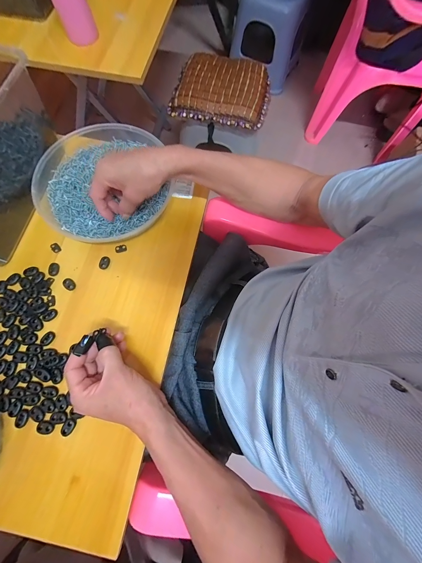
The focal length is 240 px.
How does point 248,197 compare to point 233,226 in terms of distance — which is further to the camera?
point 233,226

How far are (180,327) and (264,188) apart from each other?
25.1 cm

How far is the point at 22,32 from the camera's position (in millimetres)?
583

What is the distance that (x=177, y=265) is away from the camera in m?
0.410

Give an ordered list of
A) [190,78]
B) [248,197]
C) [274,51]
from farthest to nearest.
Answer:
[274,51]
[190,78]
[248,197]

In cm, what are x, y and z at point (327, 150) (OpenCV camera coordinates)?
(56.8, -63.6, 116.7)

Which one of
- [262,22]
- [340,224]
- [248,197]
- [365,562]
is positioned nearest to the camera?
[365,562]

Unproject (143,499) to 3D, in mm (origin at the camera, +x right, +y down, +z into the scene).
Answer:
(-88, 284, 312)

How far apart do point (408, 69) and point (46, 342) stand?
128.9 cm

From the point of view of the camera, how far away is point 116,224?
1.316ft

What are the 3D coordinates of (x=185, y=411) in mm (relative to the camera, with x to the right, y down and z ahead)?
(-38, 188, 347)

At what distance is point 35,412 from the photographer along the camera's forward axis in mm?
325

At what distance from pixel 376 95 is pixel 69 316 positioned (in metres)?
1.500

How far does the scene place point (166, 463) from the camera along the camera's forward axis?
0.875ft

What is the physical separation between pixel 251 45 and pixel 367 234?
1348mm

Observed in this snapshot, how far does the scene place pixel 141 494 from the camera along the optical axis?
31.4 centimetres

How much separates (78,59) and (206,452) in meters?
0.942

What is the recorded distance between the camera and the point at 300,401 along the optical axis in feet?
0.771

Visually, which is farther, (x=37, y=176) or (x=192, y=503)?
(x=37, y=176)

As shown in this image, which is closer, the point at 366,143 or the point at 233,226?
the point at 233,226

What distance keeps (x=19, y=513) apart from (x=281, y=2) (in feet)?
5.608

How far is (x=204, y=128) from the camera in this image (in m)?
0.774

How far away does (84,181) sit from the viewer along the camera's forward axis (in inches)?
16.48
